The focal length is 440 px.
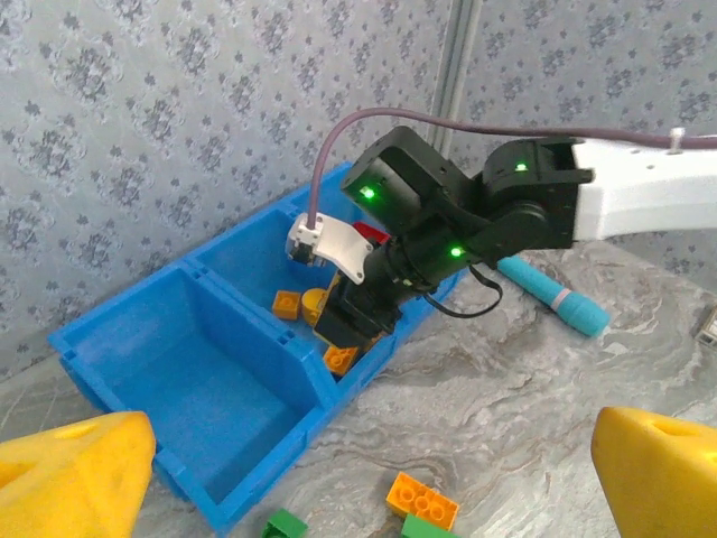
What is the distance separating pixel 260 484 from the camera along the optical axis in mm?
396

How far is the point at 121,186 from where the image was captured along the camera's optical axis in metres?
0.510

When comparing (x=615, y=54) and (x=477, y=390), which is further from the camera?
(x=615, y=54)

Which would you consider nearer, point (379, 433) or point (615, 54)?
point (379, 433)

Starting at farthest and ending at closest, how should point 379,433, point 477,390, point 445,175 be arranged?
point 477,390, point 379,433, point 445,175

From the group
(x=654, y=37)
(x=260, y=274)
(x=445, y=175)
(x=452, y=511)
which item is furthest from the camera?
(x=654, y=37)

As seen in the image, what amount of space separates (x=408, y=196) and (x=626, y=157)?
150 millimetres

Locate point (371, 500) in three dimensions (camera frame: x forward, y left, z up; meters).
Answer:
(0.440, -0.007, -0.232)

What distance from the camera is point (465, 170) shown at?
1.002 metres

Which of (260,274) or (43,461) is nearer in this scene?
(43,461)

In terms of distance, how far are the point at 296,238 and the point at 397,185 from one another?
11.1cm

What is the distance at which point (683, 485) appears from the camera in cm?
6.7

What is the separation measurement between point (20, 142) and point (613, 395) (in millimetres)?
711

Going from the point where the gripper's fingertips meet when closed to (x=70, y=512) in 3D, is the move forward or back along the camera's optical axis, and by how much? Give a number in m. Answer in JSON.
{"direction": "back", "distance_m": 0.023}

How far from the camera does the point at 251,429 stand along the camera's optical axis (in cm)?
47.9

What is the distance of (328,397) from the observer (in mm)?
446

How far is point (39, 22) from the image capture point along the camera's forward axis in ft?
1.243

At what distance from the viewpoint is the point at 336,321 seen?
415 mm

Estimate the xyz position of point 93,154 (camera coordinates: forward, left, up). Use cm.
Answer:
(46.8, 29.1, 12.4)

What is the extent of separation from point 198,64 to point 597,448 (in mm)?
551

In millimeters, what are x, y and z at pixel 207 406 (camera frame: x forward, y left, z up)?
(494, 176, -154)

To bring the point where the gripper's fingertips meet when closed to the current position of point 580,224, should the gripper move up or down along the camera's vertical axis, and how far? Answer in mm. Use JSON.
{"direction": "up", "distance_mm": 66}

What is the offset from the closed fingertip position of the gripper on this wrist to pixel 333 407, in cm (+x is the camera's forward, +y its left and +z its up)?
(35.8, 3.3, -10.6)

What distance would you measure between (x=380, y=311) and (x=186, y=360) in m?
0.273

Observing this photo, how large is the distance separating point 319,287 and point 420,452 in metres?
0.255

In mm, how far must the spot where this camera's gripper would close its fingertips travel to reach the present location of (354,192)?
261

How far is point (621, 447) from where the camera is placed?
3.27 inches
